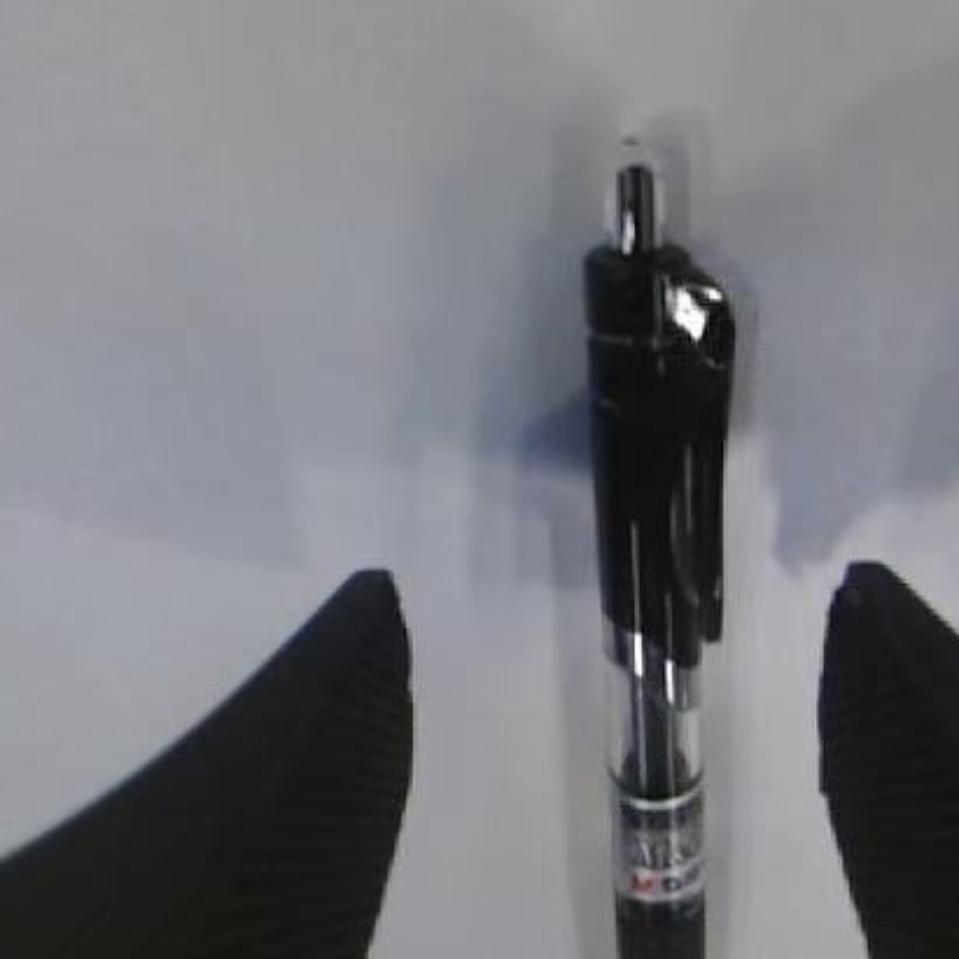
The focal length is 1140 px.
The TCP must translate sideways to align with the black pen, by 0.006 meters right.
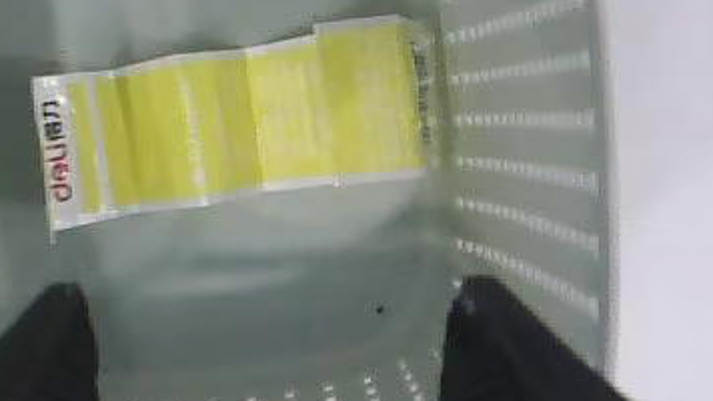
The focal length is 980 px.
The TCP must translate sideways to align with the yellow waste paper at pixel <239, 133>, by 0.004 meters left.
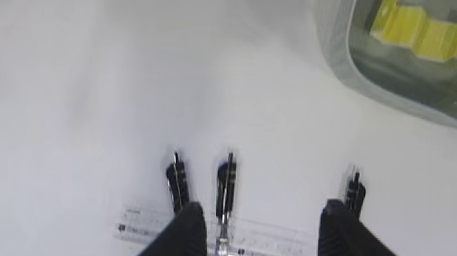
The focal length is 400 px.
The TCP must translate sideways to align with the pens at pixel <222, 230>, by 0.030 meters left.
